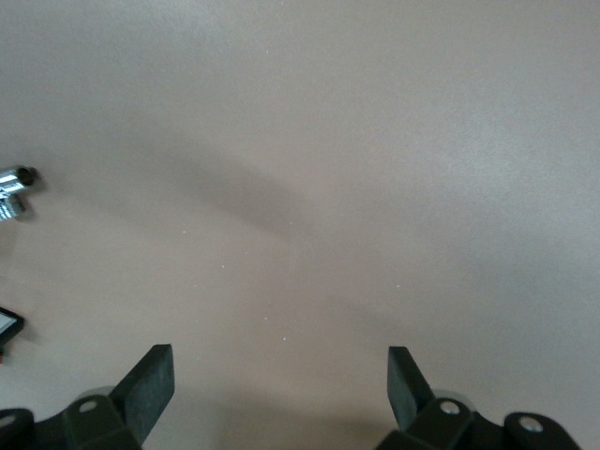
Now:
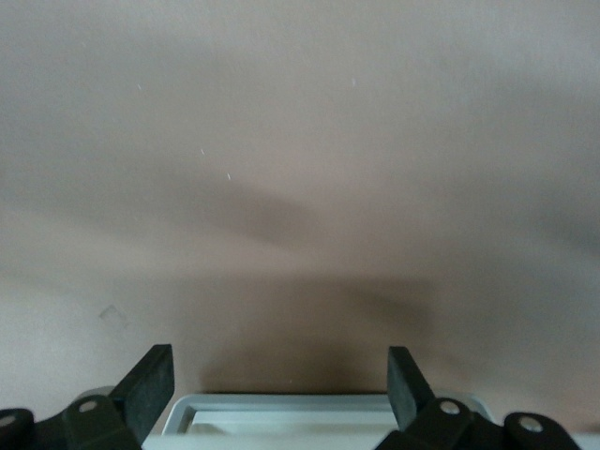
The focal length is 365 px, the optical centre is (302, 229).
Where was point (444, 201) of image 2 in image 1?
[456, 376]
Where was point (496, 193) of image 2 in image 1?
[498, 375]
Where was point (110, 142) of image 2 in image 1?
[190, 302]
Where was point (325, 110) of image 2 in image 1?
[372, 303]
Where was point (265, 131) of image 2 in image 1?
[321, 312]
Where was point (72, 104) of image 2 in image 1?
[165, 272]
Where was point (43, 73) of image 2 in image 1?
[147, 248]
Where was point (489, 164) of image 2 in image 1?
[495, 355]
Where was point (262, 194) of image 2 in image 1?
[310, 355]
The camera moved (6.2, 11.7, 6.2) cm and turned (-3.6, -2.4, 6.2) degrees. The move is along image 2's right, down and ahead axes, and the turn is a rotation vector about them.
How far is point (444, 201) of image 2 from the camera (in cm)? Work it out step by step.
Same point in image 1: (456, 376)
Lens distortion: small
With the camera's turn undone = (456, 376) rotated by (3.6, 2.4, -6.2) degrees = (485, 334)
Disparity in y = 334 - 201 = 133 px
Pixels from centre = 334 - 229 = 105 px
Depth = (focal length * move down - pixels from centre * move ahead) / disparity = (365 * 11.7 - 105 * 6.2) / 133 = (4270.5 - 651) / 133 = 3619.5 / 133 = 27.2 cm
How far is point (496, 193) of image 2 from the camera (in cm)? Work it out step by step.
Same point in image 1: (498, 375)
Lens distortion: small
With the camera's turn undone = (498, 375) rotated by (3.6, 2.4, -6.2) degrees = (527, 330)
Disparity in y = 330 - 193 = 137 px
Pixels from centre = 330 - 229 = 101 px
Depth = (focal length * move down - pixels from centre * move ahead) / disparity = (365 * 11.7 - 101 * 6.2) / 137 = (4270.5 - 626.2) / 137 = 3644.3 / 137 = 26.6 cm
